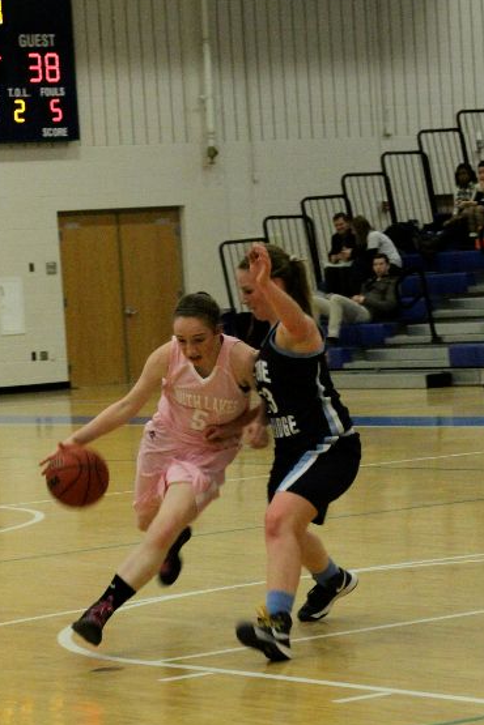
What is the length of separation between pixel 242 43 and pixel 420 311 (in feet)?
17.8

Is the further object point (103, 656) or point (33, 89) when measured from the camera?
point (33, 89)

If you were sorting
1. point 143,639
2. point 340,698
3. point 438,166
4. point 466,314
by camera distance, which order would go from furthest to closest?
point 438,166 → point 466,314 → point 143,639 → point 340,698

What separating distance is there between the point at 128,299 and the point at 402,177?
4503 mm

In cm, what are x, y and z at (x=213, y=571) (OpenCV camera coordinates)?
(-13, 96, 878)

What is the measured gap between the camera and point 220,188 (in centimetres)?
2703

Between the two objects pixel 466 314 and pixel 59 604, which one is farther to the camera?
pixel 466 314

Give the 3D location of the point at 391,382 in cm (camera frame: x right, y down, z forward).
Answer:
(173, 23, 2206)

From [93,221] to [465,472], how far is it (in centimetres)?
1454

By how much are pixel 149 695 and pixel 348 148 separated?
2218 centimetres

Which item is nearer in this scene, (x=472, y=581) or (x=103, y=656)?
(x=103, y=656)

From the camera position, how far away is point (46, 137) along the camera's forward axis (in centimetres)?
2526

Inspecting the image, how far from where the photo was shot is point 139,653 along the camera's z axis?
685cm

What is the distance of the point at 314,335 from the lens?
6750 millimetres

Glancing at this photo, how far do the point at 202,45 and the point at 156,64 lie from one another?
0.74 m

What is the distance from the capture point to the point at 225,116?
26.9 metres

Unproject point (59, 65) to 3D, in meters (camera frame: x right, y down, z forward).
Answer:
(-2.39, -3.88, 25.21)

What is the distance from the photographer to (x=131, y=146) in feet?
86.0

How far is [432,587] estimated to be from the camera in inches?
315

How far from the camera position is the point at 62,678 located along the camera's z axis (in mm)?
6444

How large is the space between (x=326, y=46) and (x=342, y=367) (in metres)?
6.21

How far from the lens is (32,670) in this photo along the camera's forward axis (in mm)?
6601

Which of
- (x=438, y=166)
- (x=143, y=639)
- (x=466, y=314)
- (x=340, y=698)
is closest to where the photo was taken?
(x=340, y=698)
